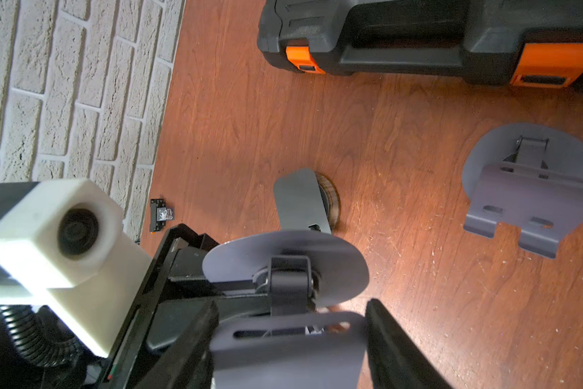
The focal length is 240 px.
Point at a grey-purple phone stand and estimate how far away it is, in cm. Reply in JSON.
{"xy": [529, 170], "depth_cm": 14.8}
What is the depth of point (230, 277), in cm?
11.7
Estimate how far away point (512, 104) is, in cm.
21.8
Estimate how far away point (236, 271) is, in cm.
11.4
